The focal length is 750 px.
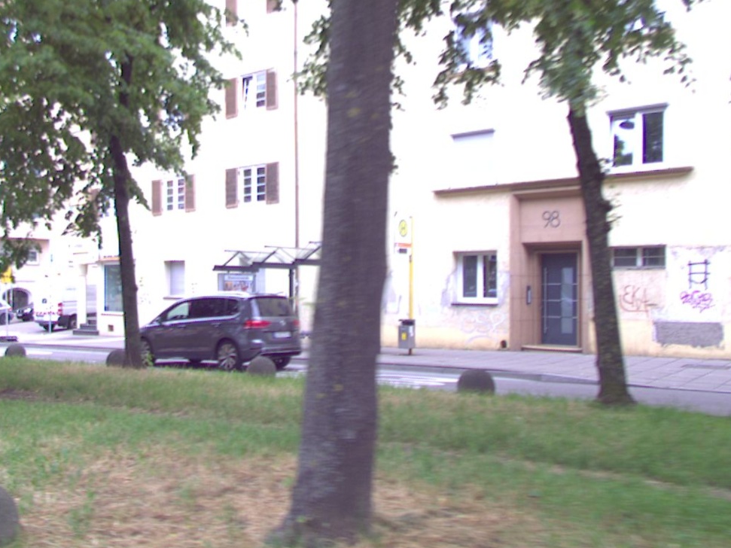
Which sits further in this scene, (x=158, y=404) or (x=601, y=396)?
(x=158, y=404)

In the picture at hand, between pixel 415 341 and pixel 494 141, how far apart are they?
17.6 ft

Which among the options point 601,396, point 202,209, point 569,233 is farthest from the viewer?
point 202,209

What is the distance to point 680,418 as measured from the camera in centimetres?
672

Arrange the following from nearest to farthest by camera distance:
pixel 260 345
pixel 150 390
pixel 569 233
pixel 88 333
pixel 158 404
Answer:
pixel 158 404 < pixel 150 390 < pixel 260 345 < pixel 569 233 < pixel 88 333

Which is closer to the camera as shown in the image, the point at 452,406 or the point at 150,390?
the point at 452,406

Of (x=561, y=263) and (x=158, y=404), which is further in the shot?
(x=561, y=263)

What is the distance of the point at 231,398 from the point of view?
8.30 metres

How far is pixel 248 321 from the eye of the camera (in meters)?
15.1

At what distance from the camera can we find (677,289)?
17.2 metres

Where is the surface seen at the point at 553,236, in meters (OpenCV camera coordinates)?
(4.52, -0.87, 18.93)

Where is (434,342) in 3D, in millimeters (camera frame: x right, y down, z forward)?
(1832, 1816, 20582)

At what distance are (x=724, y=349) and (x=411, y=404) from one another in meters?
11.4

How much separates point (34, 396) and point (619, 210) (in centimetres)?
756

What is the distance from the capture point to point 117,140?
12.3m

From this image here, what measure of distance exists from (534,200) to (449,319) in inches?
146

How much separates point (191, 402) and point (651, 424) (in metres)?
4.72

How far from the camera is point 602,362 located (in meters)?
8.08

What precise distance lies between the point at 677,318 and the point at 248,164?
45.2ft

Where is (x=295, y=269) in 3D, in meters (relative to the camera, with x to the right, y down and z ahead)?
(-2.03, -0.13, 21.28)

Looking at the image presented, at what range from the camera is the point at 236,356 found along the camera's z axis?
599 inches

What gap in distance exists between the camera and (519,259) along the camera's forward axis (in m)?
19.3

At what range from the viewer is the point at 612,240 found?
8.34 m
